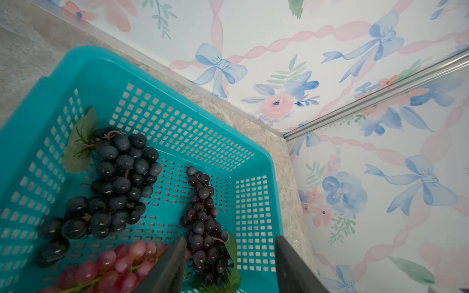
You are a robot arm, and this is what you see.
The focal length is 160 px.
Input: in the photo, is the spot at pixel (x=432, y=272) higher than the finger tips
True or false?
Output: False
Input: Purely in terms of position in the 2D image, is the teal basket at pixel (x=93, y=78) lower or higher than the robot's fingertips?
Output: Higher
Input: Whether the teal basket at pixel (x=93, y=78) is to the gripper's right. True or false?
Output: False
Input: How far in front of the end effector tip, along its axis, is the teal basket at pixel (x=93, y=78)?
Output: Around 0.128 meters
